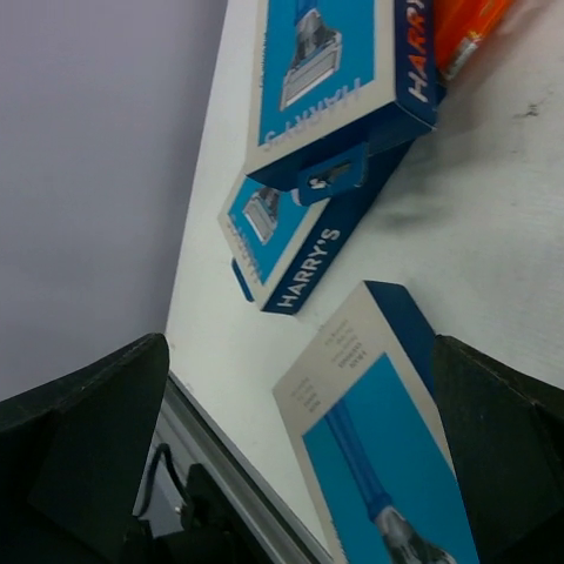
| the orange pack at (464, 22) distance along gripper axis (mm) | 172 |
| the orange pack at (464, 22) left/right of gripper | right |
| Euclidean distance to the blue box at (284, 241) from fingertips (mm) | 177 |
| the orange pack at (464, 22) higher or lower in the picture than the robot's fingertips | higher |
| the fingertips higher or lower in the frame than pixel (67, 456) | higher |
